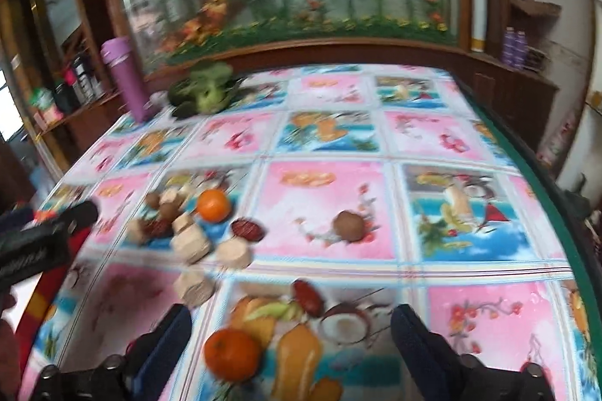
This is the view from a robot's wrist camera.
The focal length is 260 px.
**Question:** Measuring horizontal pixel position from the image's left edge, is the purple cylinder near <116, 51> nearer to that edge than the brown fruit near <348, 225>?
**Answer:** Yes

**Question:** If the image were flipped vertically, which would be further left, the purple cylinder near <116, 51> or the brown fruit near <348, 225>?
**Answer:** The purple cylinder

